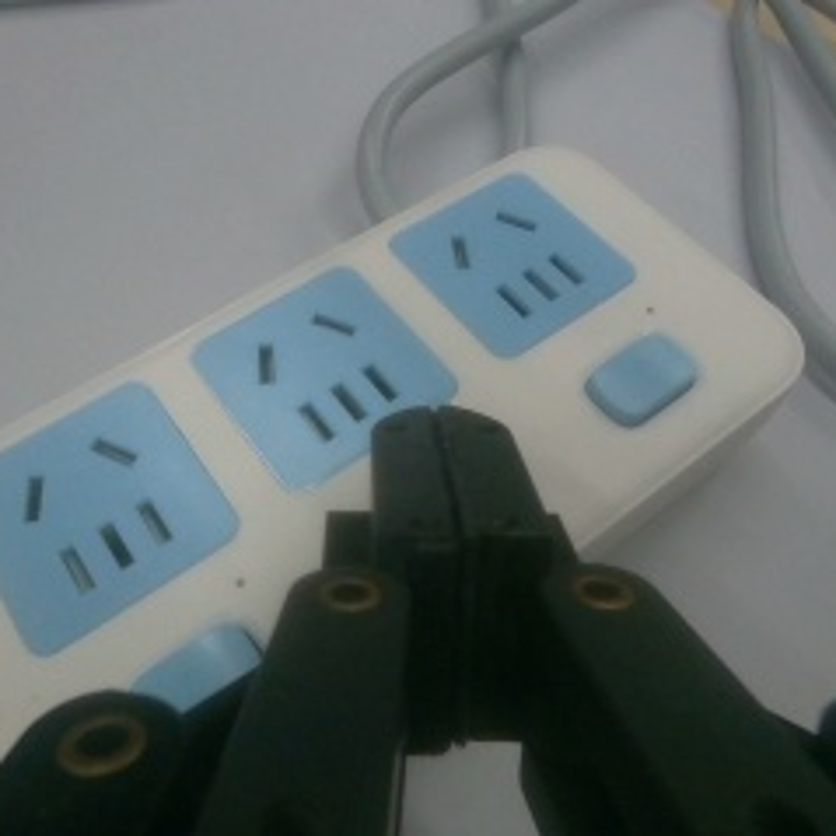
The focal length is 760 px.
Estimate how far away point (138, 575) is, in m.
0.110
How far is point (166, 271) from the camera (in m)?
0.175
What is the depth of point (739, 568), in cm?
14.2
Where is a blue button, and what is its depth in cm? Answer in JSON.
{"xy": [641, 379], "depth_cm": 12.6}
